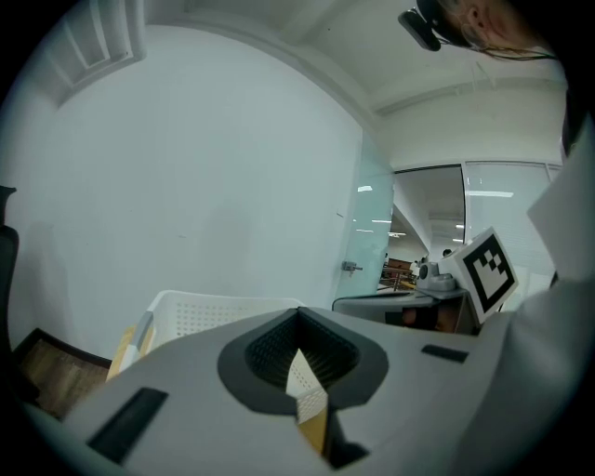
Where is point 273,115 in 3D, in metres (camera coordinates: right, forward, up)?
(-0.156, 0.748, 0.822)

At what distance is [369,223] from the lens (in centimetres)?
134.7

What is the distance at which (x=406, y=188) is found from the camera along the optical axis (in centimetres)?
231.5

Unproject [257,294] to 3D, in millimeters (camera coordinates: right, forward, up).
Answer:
(-254, 832, -352)

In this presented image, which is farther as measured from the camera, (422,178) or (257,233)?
(422,178)

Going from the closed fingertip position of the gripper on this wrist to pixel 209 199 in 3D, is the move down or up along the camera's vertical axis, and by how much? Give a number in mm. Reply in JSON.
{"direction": "up", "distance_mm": 256}

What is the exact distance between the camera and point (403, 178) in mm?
2136

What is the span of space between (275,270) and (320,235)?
0.428 metres

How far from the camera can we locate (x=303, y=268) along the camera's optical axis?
39.79 inches

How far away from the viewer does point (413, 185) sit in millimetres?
2372

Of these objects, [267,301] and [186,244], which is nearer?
[267,301]

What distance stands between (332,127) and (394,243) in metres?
4.583

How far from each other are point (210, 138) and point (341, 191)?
1.028 meters

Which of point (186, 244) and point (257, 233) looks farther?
point (257, 233)

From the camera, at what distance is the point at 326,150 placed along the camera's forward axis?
39.96 inches

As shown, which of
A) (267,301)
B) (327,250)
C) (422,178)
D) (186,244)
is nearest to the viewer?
(267,301)

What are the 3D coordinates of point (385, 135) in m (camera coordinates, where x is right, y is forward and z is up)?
(1.400, 1.700, 1.648)

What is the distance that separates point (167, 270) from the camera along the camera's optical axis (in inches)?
21.63

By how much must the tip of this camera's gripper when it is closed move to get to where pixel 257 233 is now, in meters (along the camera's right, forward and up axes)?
(-0.243, 0.688, 0.082)

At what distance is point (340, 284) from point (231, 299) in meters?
1.026

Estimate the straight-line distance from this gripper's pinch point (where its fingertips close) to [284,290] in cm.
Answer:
89.6

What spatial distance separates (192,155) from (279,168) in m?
0.500

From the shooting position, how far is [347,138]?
1.138 meters

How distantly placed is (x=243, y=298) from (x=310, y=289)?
80.6 centimetres

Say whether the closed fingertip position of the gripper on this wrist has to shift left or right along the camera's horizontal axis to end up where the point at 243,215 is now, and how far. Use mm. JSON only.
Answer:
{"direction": "left", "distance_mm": 309}

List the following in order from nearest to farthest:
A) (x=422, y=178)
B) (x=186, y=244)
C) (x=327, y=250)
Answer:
(x=186, y=244), (x=327, y=250), (x=422, y=178)

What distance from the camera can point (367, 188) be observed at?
129.3cm
